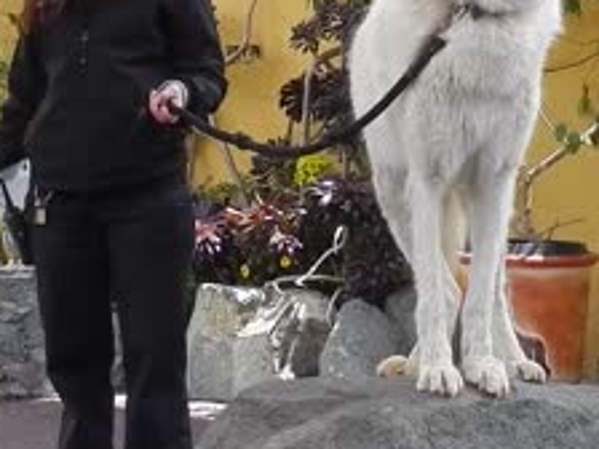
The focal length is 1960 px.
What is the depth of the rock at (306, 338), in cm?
731.6
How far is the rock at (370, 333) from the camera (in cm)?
696.9
